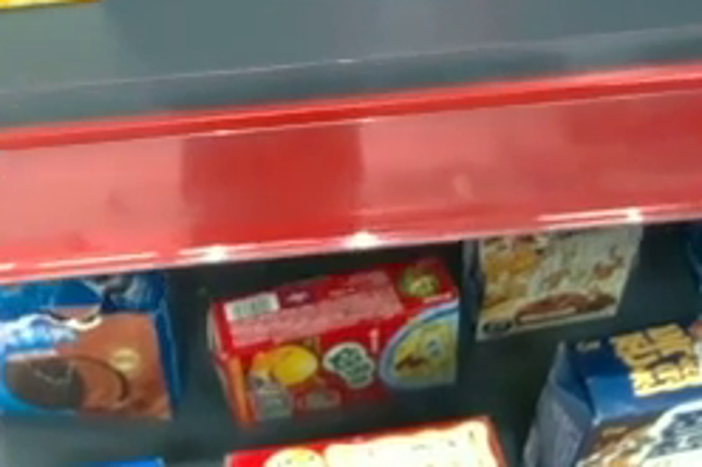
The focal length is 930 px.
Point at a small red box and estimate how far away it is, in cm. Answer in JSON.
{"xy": [343, 338], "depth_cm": 53.5}
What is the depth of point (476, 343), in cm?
60.1
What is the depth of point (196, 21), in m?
0.246
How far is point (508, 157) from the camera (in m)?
0.235
